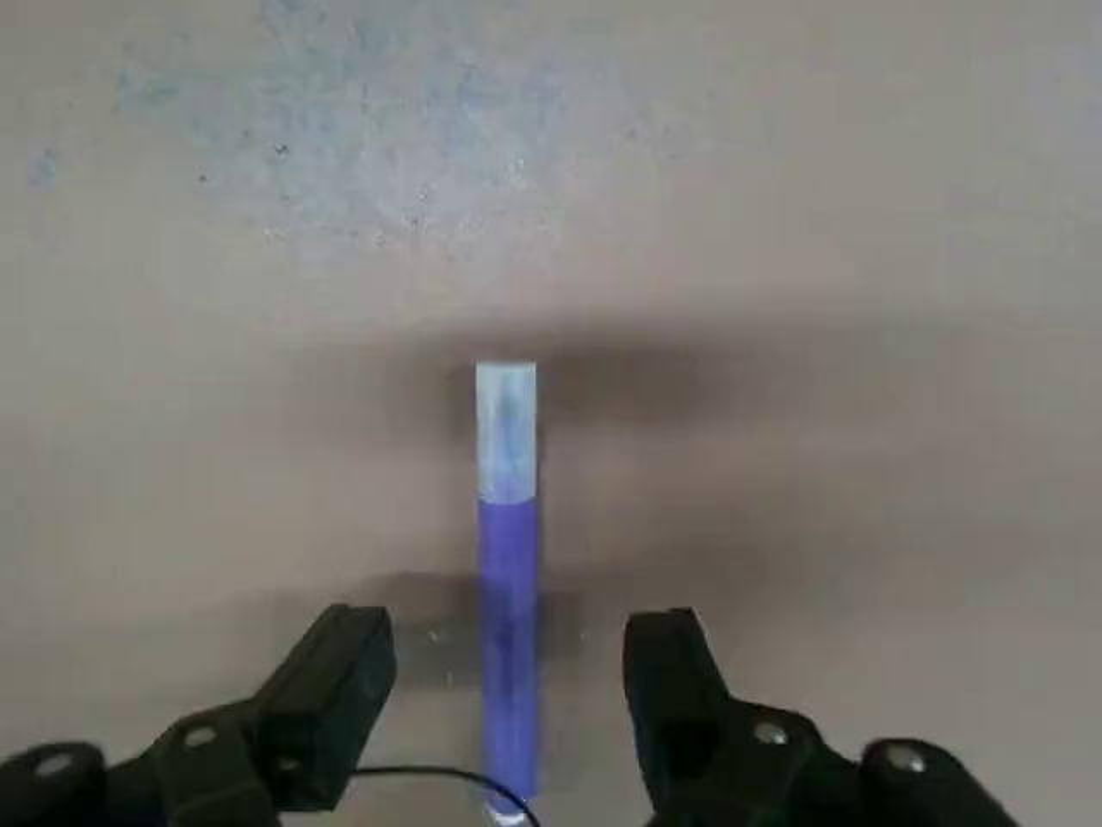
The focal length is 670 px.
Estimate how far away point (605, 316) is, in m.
0.171
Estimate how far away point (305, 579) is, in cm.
18.4
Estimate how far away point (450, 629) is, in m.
0.188
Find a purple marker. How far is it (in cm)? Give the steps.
Location: (503, 383)
Edges: (481, 581), (537, 581)
Size in pixels = 537 - 481 = 56 px
Actual size ~ 1.5 cm
Distance from the camera = focal length * actual size / size in pixels = 670 * 1.5 / 56 = 17.9 cm
